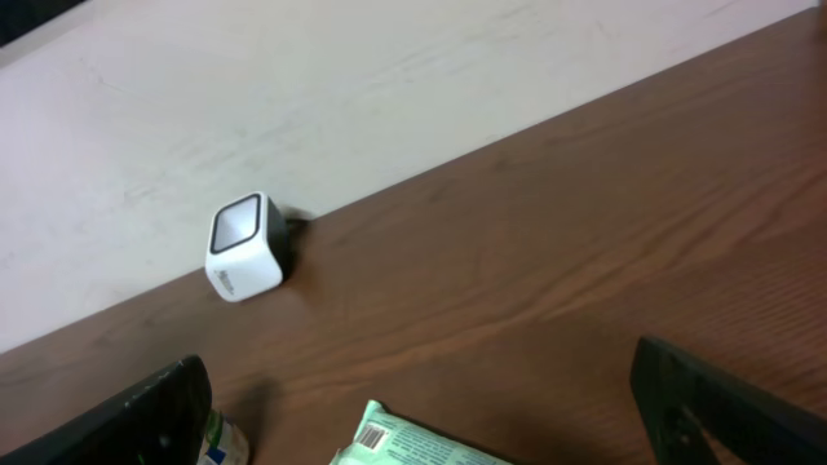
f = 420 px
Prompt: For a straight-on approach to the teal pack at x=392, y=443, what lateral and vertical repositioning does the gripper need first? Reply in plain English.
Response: Lining the jaws up with the teal pack at x=392, y=443 requires a translation of 1.1 cm to the left and 14.8 cm down.

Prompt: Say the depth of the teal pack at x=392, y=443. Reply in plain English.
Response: From the viewpoint of this photo, the teal pack at x=392, y=443 is 24.9 cm away.

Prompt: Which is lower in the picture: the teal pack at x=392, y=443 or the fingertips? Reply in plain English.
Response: In the picture, the teal pack at x=392, y=443 appears lower than the fingertips.

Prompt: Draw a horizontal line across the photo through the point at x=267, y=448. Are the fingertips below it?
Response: No.

